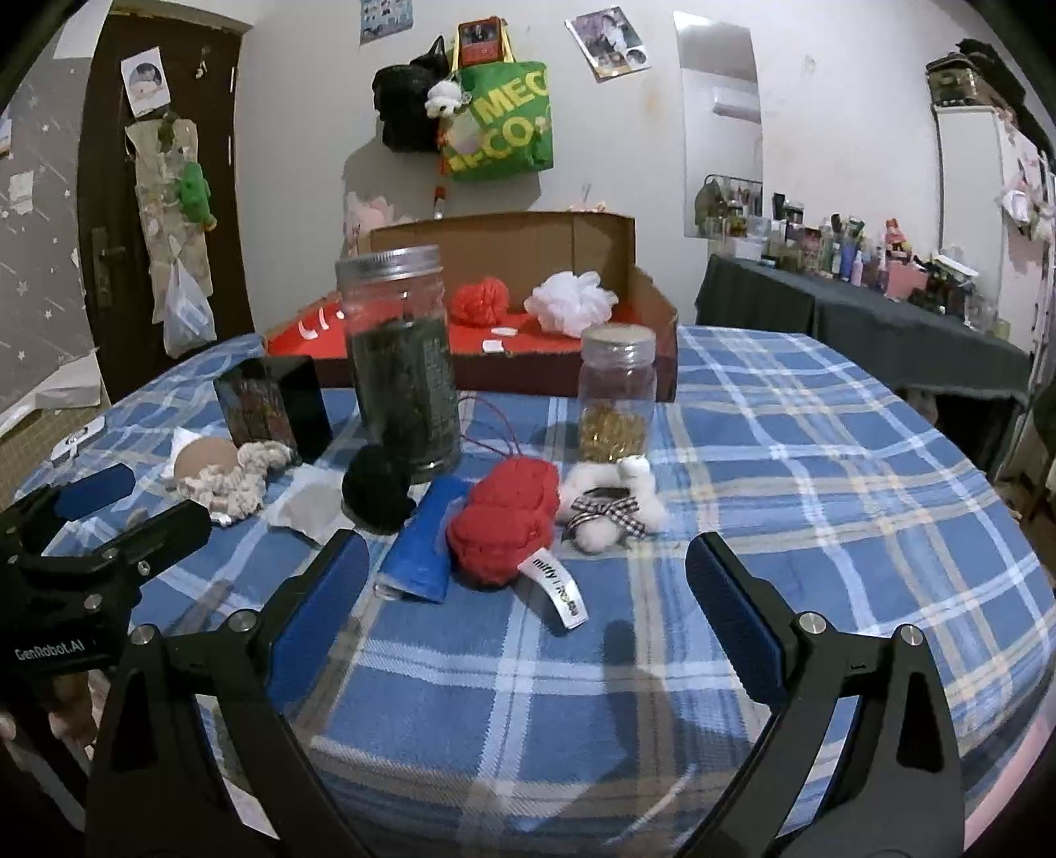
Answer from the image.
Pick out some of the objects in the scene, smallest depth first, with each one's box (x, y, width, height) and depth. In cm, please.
1. red plush toy: [447, 456, 113, 131], 16.4 cm
2. small jar with lid: [336, 246, 125, 236], 18.8 cm
3. black pom-pom: [342, 445, 74, 89], 18.8 cm
4. beige scrunchie: [177, 442, 116, 85], 19.2 cm
5. small jar with lid: [579, 323, 78, 139], 20.8 cm
6. black box: [214, 356, 119, 107], 21.8 cm
7. red yarn ball: [450, 277, 60, 50], 47.7 cm
8. open red cardboard box: [268, 212, 410, 189], 50.2 cm
9. green tote bag: [443, 28, 111, 154], 93.6 cm

